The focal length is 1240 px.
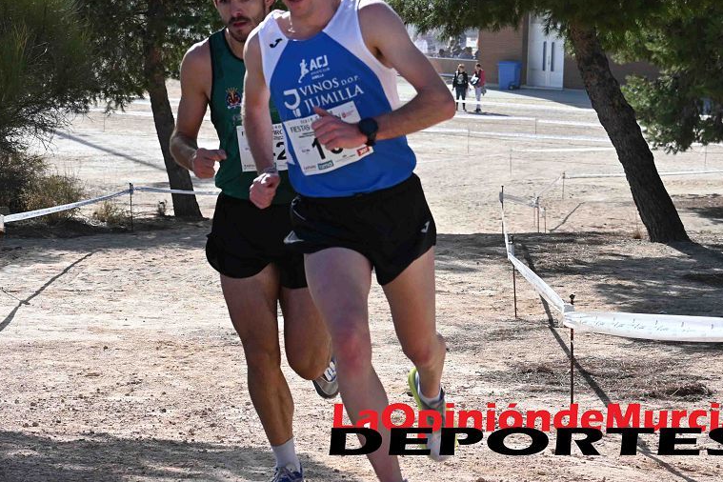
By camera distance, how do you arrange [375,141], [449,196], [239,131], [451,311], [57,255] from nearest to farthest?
1. [375,141]
2. [239,131]
3. [451,311]
4. [57,255]
5. [449,196]

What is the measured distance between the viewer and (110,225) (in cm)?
1688

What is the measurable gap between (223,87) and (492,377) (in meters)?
3.18

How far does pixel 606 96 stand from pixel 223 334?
7.90 m

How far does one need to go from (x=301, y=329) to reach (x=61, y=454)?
132cm

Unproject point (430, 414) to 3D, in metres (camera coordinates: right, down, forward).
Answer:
(0.26, 0.66, 4.72)

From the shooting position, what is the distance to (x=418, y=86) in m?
3.97

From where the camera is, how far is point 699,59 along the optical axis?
64.4ft

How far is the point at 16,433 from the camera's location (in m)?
5.57

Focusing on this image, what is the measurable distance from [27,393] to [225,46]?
2780 mm

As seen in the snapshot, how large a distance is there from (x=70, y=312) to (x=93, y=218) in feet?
24.6

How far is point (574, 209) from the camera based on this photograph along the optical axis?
21.4 meters

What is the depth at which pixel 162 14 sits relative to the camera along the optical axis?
17.7 m

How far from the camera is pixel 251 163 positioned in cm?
458

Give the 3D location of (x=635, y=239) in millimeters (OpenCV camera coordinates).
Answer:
(3466, -20, 15797)

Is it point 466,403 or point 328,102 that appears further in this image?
point 466,403

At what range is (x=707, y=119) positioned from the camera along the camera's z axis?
21408mm

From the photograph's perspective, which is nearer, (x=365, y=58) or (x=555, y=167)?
(x=365, y=58)

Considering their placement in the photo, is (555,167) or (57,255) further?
(555,167)

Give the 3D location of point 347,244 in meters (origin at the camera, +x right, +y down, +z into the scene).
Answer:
(-0.05, 0.01, 4.07)

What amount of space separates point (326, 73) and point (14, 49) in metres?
11.5

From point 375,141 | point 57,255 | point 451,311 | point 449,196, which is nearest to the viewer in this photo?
point 375,141

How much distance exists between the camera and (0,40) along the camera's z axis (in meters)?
14.8
